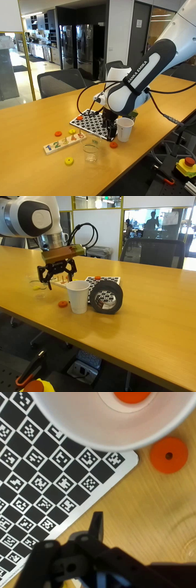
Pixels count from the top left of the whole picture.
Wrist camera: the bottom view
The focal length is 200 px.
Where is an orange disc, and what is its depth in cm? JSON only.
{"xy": [162, 457], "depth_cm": 19.8}
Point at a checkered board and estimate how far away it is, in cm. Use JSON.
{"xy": [26, 481], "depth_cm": 22.3}
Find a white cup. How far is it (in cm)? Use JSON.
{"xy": [119, 432], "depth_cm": 11.8}
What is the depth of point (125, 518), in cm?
24.0
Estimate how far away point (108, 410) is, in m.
0.183
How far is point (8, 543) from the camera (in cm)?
26.3
